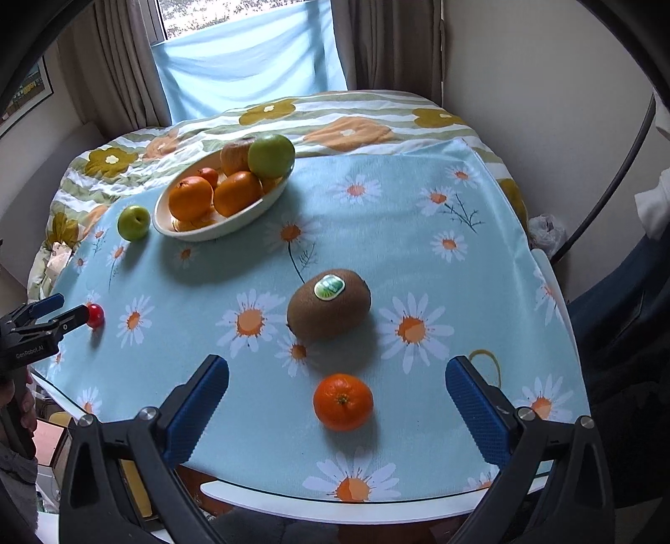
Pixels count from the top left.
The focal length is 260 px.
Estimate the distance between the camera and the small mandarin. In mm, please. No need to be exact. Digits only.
145
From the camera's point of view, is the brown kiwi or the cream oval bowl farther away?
cream oval bowl
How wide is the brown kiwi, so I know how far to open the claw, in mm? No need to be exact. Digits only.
46
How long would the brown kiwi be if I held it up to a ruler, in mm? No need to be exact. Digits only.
65
